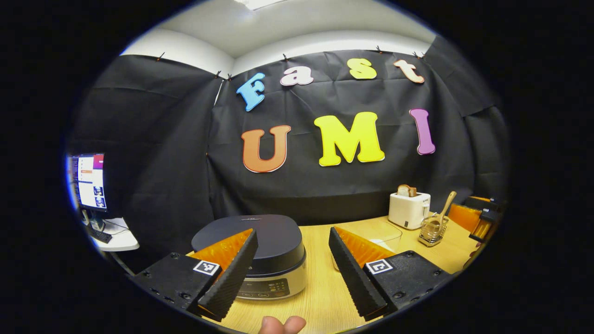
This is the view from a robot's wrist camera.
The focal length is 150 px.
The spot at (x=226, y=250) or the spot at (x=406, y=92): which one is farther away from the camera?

The spot at (x=406, y=92)

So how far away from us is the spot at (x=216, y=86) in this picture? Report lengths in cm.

About 93.0 centimeters

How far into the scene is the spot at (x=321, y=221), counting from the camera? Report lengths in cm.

About 73.1 centimeters

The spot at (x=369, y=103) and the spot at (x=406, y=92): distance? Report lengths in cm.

About 28.1 centimeters

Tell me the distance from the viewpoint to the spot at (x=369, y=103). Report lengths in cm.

About 65.5 centimeters

